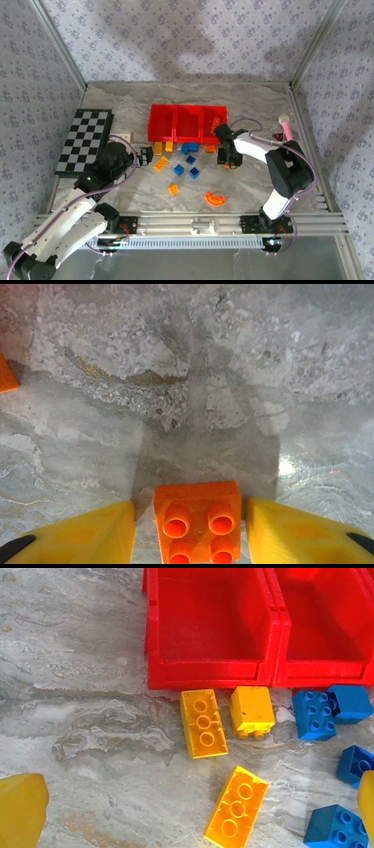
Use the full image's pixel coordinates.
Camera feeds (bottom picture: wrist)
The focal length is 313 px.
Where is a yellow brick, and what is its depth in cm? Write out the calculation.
Position in the image: (236, 810)
Edges: (221, 847), (253, 774)
Size in the image = √((253 - 221)² + (847 - 774)²) = 80 px
Real size ≈ 6.5 cm
Distance = focal length × real size / size in the image = 313 × 6.5 / 80 = 25.4 cm
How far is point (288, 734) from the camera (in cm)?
31.9
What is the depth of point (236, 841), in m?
0.24
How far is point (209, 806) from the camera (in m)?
0.27
